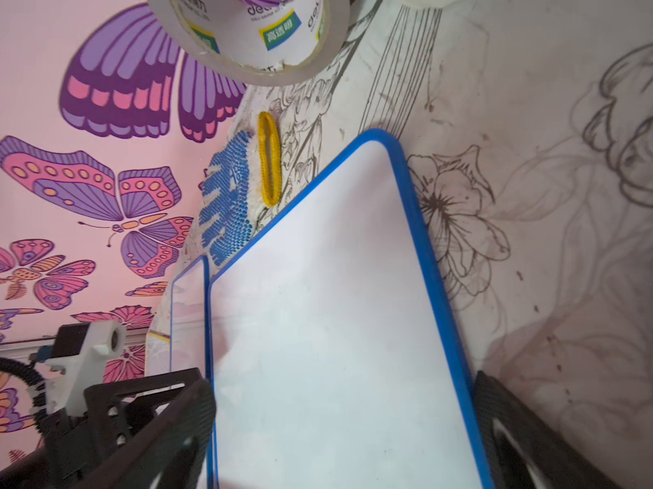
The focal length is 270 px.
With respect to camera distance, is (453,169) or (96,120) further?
(96,120)

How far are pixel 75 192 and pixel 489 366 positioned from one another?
48.8 cm

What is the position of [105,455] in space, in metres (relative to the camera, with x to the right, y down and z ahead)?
(-0.159, 0.143, 0.212)

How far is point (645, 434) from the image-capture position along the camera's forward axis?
6.5cm

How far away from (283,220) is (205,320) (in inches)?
8.43

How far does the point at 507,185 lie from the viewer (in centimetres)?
9.3

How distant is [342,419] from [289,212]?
5.21 inches

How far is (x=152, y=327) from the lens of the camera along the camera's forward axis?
71.9cm

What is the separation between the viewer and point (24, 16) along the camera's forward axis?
0.23 m

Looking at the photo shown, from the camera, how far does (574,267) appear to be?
3.06 inches

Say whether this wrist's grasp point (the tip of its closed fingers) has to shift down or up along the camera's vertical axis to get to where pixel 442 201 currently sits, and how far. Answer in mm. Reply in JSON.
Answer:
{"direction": "up", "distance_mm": 66}

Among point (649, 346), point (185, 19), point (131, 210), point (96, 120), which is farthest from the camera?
point (131, 210)

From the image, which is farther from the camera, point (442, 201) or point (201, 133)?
point (201, 133)

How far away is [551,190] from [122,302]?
791 millimetres

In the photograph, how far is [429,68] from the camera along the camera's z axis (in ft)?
0.40

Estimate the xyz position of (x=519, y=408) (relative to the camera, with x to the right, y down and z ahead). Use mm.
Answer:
(54, 43, 74)

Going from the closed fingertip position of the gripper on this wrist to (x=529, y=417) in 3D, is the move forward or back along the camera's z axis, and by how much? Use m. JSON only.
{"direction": "back", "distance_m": 0.025}

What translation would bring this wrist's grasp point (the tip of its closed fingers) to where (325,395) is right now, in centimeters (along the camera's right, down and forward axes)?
(-0.7, 3.5, 7.1)

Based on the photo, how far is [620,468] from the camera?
0.07 m

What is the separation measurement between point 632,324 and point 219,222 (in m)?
0.33

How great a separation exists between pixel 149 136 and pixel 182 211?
0.453ft

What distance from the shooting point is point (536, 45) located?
0.287 feet

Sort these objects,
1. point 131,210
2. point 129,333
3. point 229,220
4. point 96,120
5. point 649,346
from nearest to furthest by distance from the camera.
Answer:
point 649,346, point 229,220, point 96,120, point 131,210, point 129,333

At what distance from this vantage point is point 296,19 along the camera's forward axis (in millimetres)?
186

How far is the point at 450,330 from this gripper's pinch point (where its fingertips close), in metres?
0.05

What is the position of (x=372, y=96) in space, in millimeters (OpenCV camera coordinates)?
(26, -76, 149)

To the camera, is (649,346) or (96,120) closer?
(649,346)
